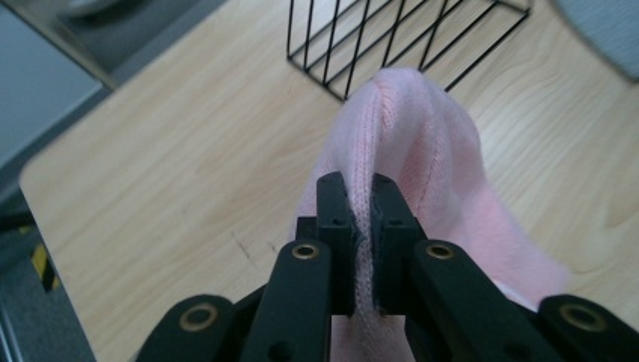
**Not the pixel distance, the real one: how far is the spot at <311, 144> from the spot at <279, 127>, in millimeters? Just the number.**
40

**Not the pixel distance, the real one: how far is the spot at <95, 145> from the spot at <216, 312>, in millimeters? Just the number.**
398

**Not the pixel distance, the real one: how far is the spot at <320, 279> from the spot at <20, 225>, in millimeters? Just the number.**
1359

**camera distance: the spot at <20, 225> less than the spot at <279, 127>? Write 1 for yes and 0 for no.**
0

